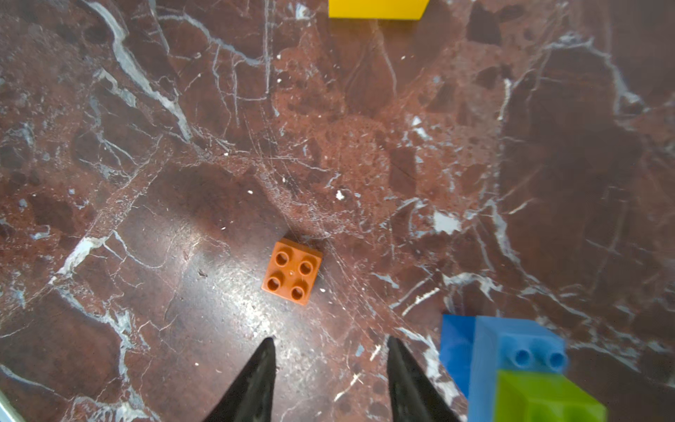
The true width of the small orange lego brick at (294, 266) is 3 cm.
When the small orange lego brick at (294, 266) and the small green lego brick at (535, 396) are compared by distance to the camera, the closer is the small green lego brick.
